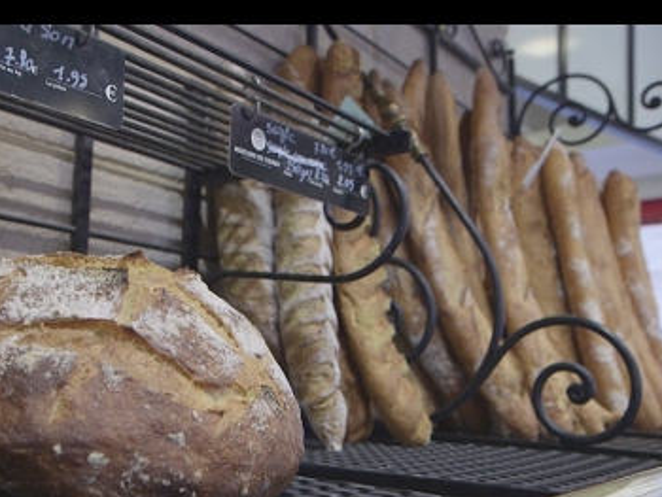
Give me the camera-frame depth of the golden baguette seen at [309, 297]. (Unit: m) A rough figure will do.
around 1.21 m
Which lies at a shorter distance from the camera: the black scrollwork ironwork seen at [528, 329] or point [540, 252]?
the black scrollwork ironwork seen at [528, 329]
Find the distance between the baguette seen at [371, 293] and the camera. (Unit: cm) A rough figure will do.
around 127 cm
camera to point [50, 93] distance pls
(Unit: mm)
around 909 mm
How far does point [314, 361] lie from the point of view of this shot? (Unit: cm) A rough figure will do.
around 118 cm
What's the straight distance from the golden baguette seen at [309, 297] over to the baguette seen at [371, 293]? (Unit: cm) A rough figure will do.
around 10 cm
